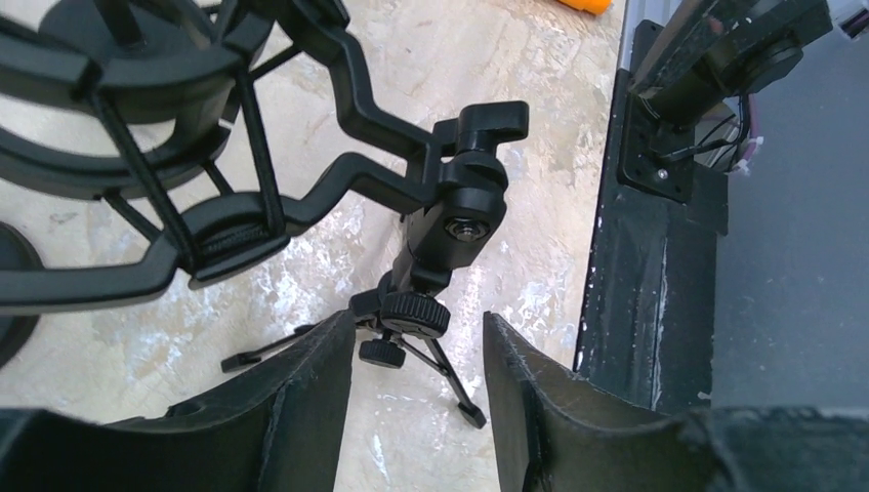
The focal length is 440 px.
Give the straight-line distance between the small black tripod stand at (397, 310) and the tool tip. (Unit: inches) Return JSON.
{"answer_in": 0.7}
